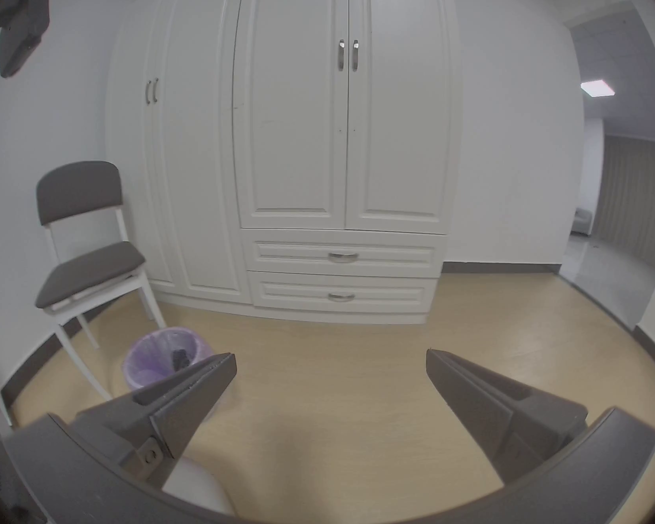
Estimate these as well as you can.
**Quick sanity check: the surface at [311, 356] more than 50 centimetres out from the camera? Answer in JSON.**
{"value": true}

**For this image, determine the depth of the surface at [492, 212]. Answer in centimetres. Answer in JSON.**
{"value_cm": 116}

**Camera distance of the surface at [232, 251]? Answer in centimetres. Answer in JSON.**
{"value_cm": 80}

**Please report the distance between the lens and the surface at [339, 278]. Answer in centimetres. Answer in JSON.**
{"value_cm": 81}

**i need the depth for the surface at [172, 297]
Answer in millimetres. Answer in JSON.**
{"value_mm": 961}

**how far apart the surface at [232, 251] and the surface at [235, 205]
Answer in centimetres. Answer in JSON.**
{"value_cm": 19}

